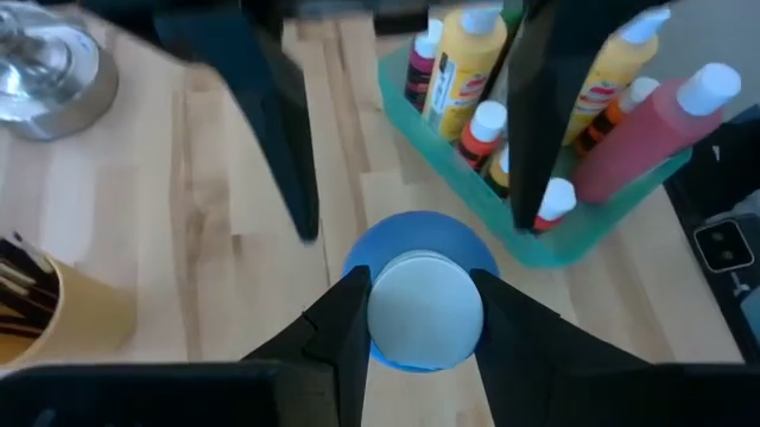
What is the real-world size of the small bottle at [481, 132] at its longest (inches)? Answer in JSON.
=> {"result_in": 2.3}
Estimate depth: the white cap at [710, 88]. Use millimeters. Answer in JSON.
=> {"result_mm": 249}
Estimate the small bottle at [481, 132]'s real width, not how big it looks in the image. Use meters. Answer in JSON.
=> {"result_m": 0.031}
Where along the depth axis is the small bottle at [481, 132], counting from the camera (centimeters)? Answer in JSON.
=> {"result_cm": 31.5}
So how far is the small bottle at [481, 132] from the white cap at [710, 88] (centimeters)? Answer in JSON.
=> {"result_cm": 15.0}
